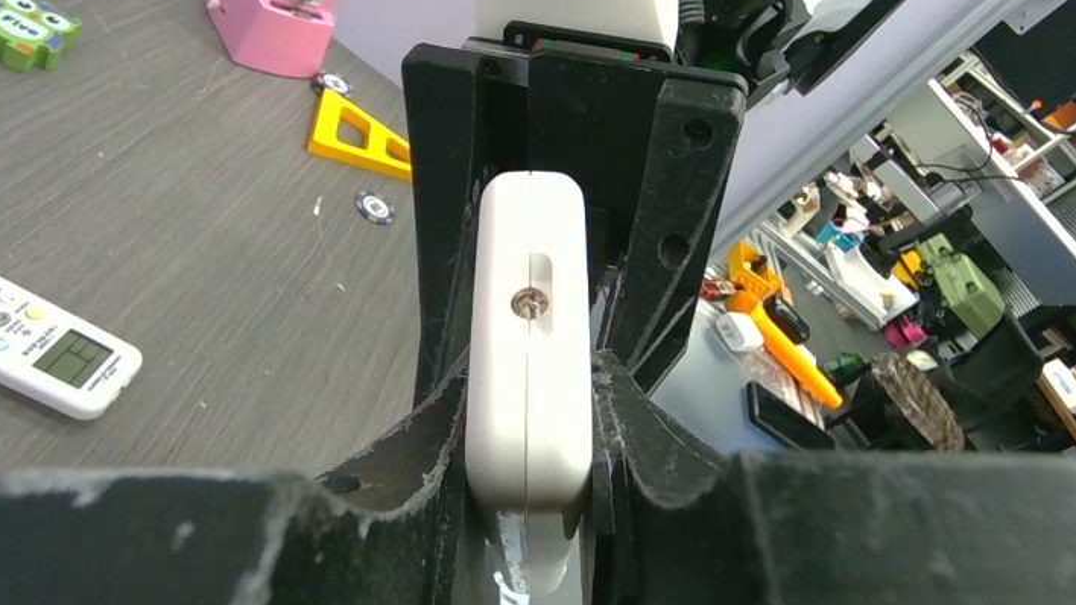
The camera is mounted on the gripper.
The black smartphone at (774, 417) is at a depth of 869 mm.
